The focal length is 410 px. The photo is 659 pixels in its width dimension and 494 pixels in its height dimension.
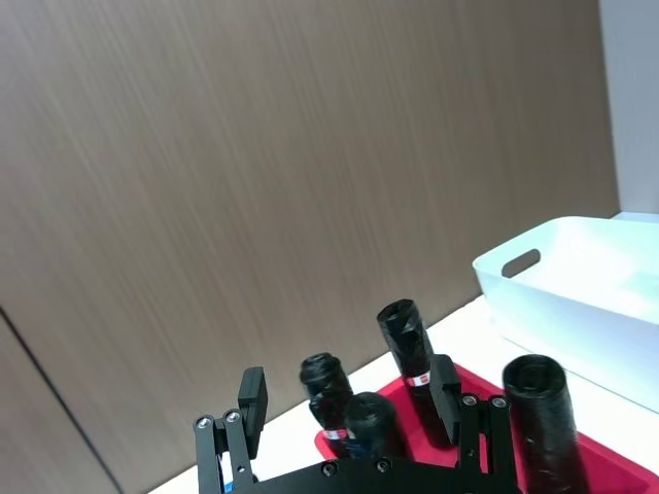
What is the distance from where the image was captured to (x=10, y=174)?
0.422m

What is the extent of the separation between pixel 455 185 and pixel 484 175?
0.193 ft

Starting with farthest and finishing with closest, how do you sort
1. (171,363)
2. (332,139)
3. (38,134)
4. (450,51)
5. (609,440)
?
(450,51) > (332,139) > (171,363) > (38,134) > (609,440)

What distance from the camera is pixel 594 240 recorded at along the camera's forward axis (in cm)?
58.5

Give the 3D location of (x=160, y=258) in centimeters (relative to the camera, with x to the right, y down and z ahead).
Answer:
(-20.7, 2.0, 48.8)

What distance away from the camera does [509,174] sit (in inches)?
26.84

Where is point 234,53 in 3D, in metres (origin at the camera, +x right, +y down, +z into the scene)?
(-0.119, -0.231, 0.492)

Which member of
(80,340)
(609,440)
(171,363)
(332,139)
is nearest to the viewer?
(609,440)

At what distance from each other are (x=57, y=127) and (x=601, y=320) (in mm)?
598

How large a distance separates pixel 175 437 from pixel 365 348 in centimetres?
28.6

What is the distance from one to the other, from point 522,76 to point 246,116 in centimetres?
45.6

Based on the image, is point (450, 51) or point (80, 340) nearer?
point (80, 340)

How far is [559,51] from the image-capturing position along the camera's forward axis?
67.4 centimetres

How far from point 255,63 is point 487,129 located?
37.6cm

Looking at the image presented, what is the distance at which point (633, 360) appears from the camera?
383mm

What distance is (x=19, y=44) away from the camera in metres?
0.408

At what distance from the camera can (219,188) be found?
50.8 cm

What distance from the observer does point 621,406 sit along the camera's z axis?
1.368ft

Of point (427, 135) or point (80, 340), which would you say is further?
point (427, 135)

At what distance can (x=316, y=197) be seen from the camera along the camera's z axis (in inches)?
21.98

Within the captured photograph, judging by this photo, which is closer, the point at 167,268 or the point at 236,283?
the point at 167,268

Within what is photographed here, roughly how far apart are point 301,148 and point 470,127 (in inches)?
11.04

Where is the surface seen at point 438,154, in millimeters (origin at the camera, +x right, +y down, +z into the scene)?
(164, -134, 622)
